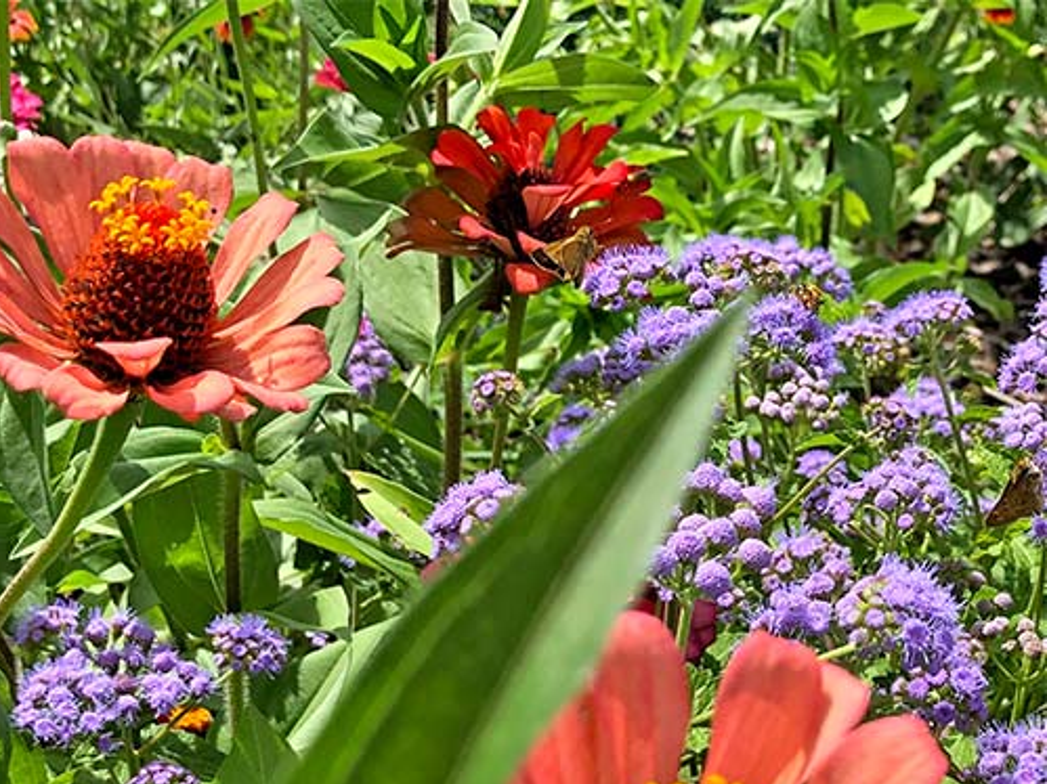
(1) What does the dark red zinnia flower at x=523, y=196 measure across?
Solution: 0.058 m.
(2) What does the fuzzy purple flower cluster at x=99, y=678 measure across?
Solution: 0.038 m.
(3) Report the point-to-point distance between the fuzzy purple flower cluster at x=99, y=678 and the green leaf at x=508, y=625.
Solution: 0.254 m.
